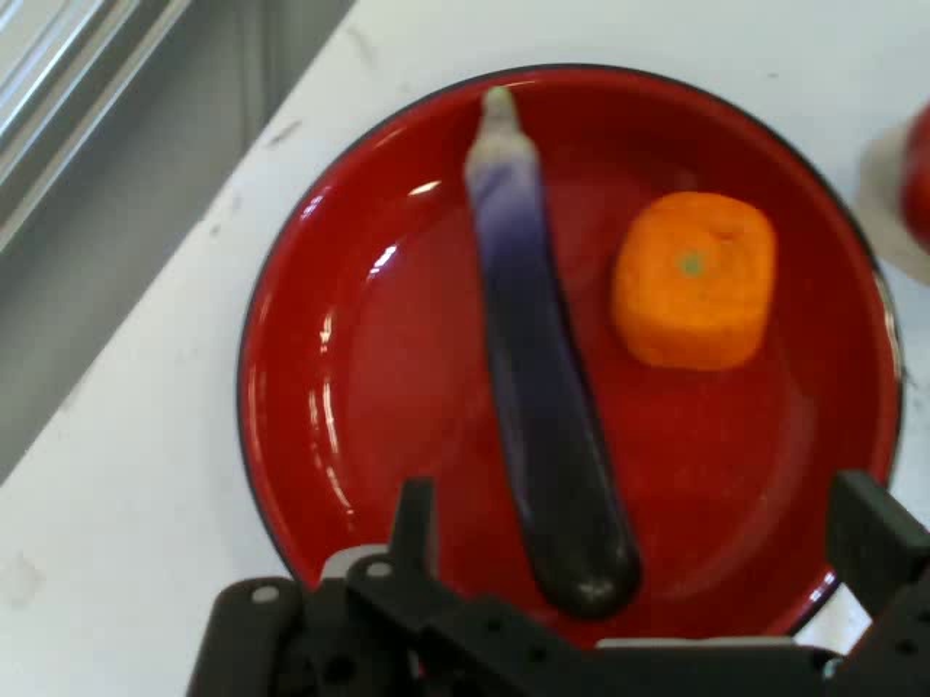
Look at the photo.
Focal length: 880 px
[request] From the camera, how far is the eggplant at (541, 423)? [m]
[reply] 0.314 m
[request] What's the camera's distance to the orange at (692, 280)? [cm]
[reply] 30.9 cm
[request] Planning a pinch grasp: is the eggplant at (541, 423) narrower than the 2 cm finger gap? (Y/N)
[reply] N
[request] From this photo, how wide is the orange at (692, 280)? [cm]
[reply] 5.6 cm
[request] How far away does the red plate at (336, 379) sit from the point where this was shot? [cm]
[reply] 37.4 cm
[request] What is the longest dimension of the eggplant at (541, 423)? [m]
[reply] 0.177 m
